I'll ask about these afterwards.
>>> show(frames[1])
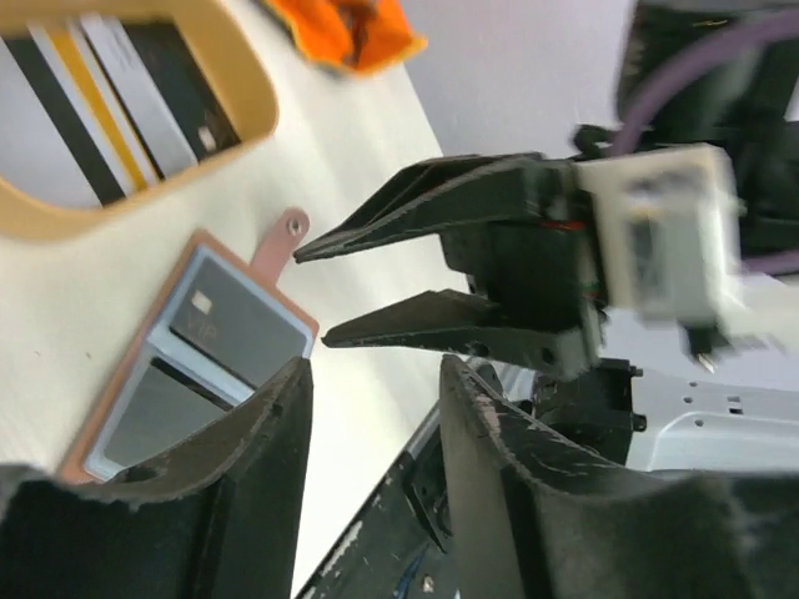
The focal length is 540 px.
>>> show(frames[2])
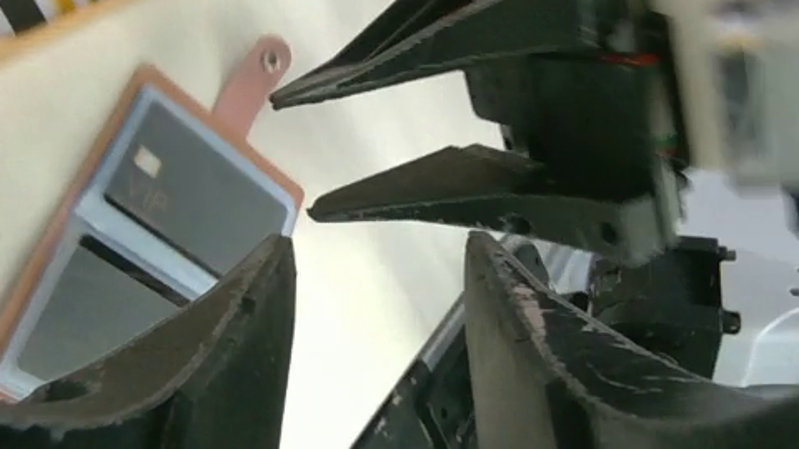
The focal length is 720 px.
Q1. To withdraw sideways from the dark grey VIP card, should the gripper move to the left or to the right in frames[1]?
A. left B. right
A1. B

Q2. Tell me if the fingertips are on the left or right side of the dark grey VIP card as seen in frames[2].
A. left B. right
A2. B

